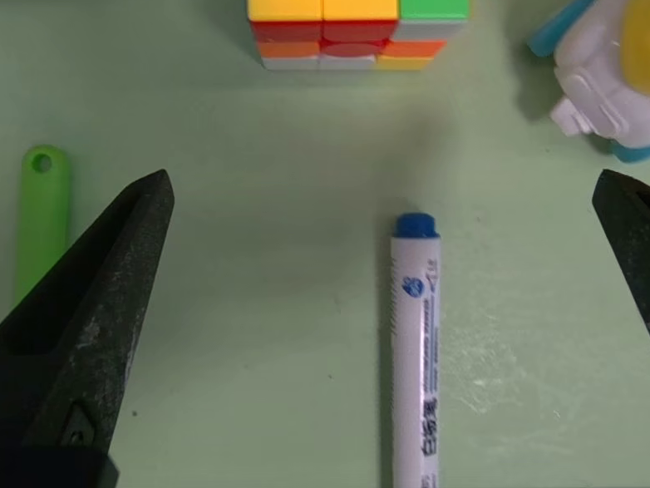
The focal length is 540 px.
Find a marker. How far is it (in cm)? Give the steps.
Location: (416, 239)
Edge pixels: (392, 352), (438, 352)
Apparent span = 438 - 392 = 46 px
True span ≈ 1.5 cm
Distance = focal length * true span / apparent span = 540 * 1.5 / 46 = 17.6 cm
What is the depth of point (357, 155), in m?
0.19
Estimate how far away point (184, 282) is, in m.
0.18
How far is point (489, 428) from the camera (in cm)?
19.1
